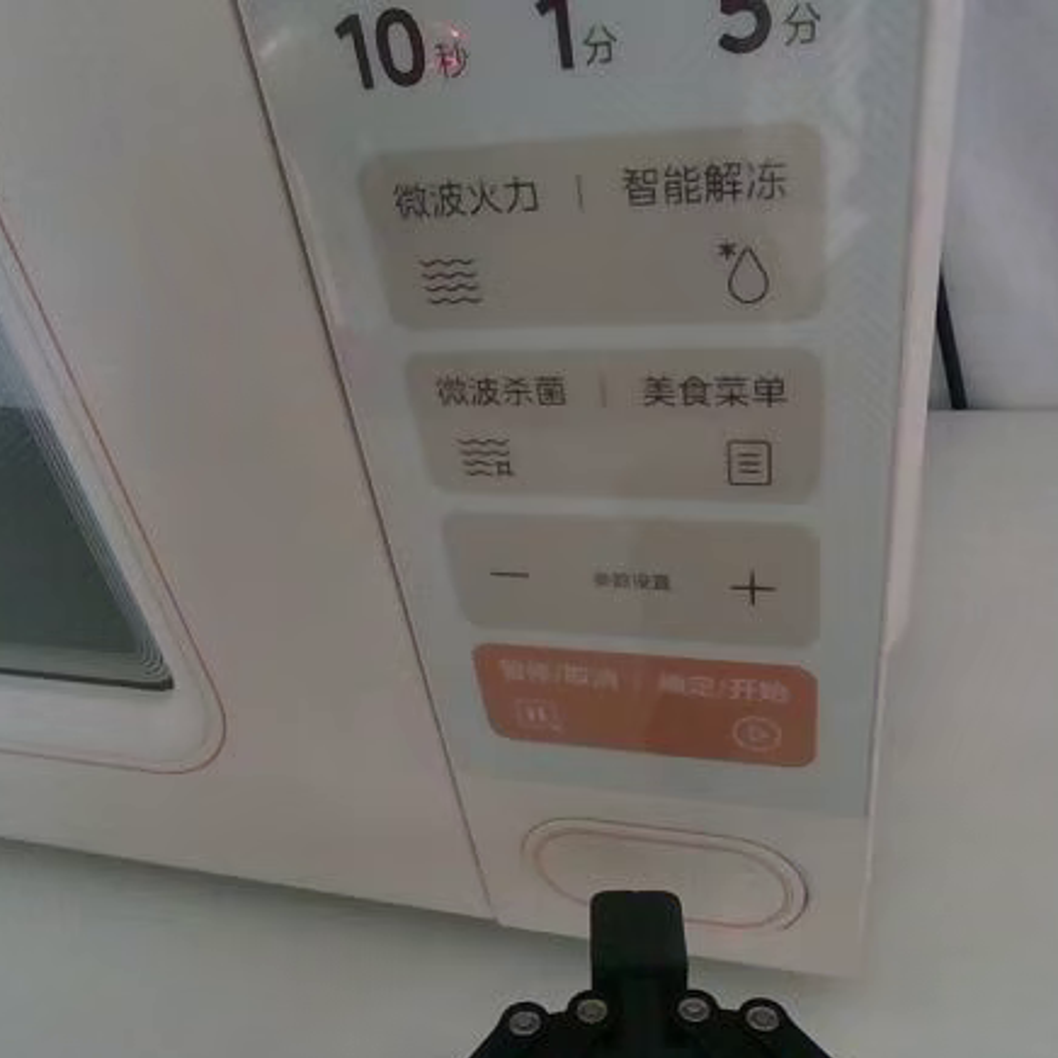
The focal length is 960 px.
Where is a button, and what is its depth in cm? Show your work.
Position in the image: (736, 884)
Endpoints: (525, 854), (806, 894)
Apparent size = √((806 − 525)² + (894 − 854)²) = 284 px
Actual size ≈ 5.6 cm
Depth = focal length × actual size ÷ apparent size = 960 × 5.6 ÷ 284 = 18.9 cm
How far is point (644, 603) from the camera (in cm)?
15.0
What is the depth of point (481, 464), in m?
0.142
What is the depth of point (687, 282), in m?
0.118
